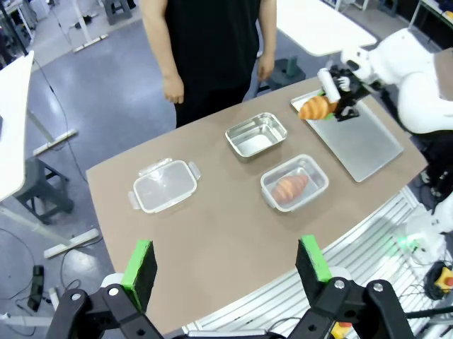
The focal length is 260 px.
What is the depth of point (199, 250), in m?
0.695
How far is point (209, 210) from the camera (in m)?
0.752
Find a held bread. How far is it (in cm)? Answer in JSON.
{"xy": [315, 107], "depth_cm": 62.3}
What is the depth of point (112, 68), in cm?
244.1
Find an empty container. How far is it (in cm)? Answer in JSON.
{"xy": [256, 135], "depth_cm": 88.7}
